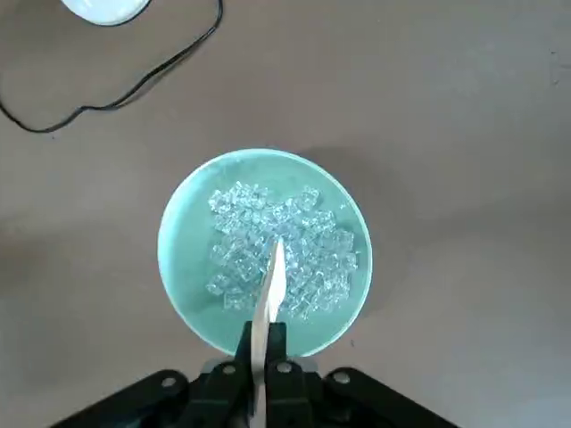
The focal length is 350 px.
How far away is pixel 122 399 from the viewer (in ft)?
0.312

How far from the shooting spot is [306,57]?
14.56 inches

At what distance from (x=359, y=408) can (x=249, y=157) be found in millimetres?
247

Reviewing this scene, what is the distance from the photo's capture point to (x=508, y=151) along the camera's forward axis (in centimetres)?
34.8

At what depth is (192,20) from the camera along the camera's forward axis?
1.261 feet

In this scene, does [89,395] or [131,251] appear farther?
[89,395]

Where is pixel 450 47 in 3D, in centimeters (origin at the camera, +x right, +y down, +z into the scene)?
(16.4, -16.9, 34.4)

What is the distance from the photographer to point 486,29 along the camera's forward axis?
0.335 m

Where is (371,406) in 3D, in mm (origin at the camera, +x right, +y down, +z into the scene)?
(22, 49, 88)

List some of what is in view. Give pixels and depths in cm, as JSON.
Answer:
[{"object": "wooden spoon", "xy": [267, 294], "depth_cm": 16.4}]

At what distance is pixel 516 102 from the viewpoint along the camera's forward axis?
0.340m

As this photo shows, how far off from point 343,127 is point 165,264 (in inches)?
9.10

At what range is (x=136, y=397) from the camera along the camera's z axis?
0.095m

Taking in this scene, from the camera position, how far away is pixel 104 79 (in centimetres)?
41.3

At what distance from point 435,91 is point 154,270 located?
385 millimetres

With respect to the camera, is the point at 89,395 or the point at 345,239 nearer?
the point at 345,239

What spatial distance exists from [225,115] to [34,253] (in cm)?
33.0

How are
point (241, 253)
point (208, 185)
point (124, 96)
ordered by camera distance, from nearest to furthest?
point (208, 185) → point (241, 253) → point (124, 96)
